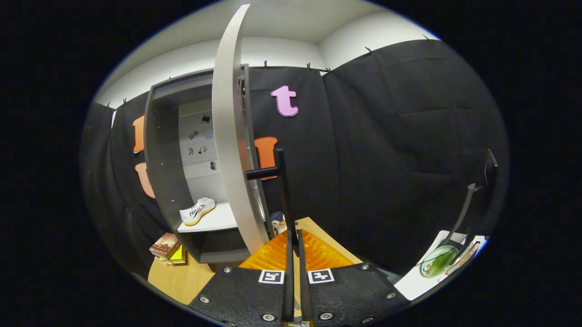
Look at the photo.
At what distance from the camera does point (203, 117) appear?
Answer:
Around 59.9 centimeters.
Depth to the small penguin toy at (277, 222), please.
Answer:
Around 70.4 centimeters.
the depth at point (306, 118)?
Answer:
Around 92.2 centimeters.
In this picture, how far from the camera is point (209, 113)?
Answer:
Around 60.8 centimeters.
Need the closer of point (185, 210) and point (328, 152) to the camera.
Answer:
Point (185, 210).
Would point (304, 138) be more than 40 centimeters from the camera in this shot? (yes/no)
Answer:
Yes.
